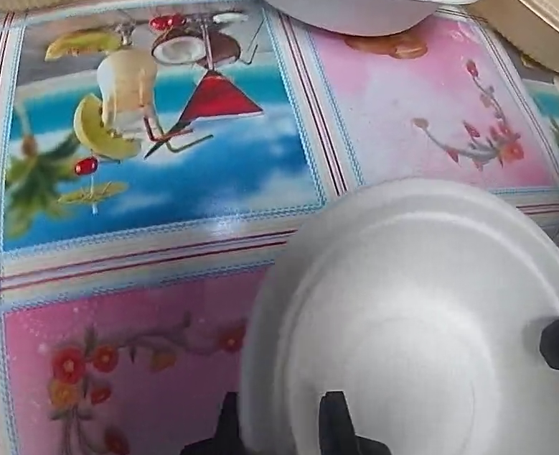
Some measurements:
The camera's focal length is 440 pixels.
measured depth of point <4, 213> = 0.15 metres
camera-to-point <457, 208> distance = 0.13 metres
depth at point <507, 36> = 0.26 metres
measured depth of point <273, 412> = 0.10 metres
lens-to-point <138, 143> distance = 0.17 metres
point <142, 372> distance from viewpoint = 0.13 metres
